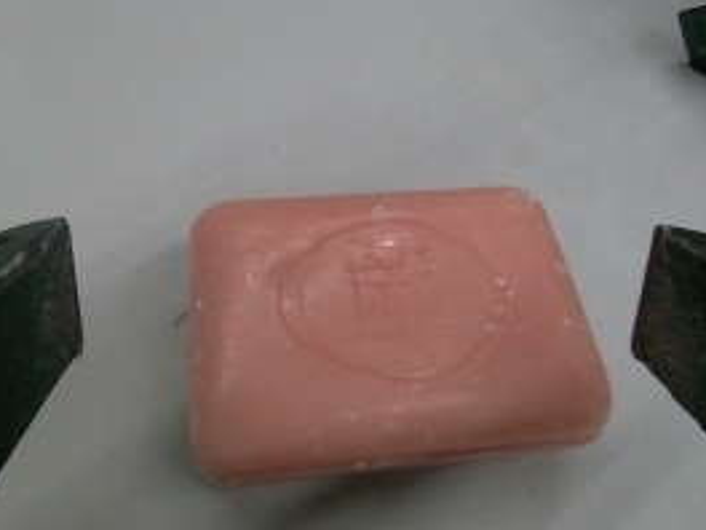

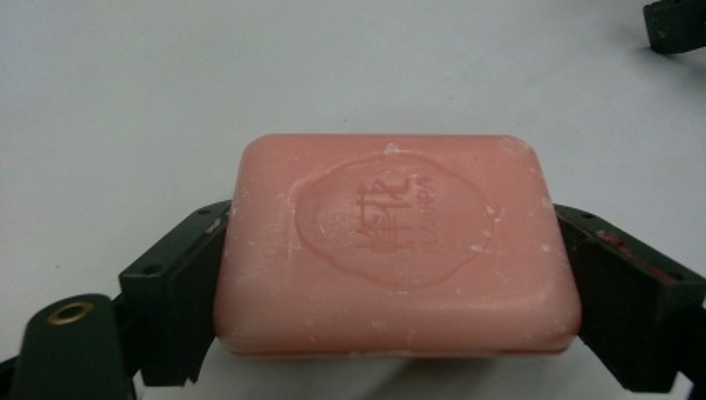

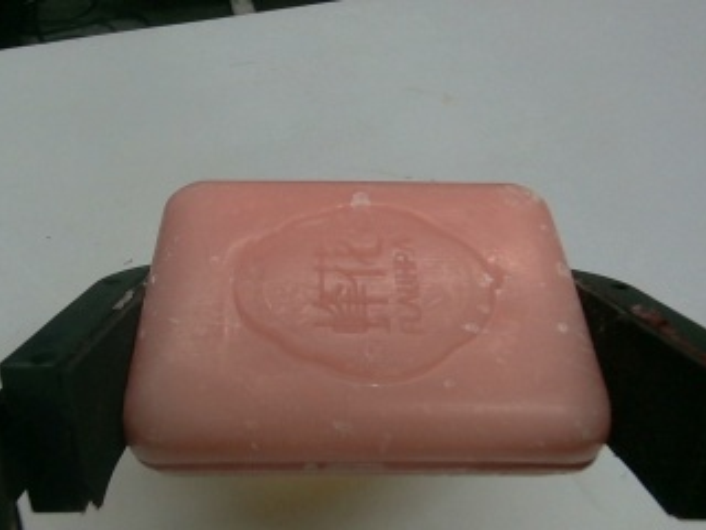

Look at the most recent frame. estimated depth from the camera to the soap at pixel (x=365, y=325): 8 centimetres
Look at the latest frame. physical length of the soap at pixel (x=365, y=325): 7 centimetres
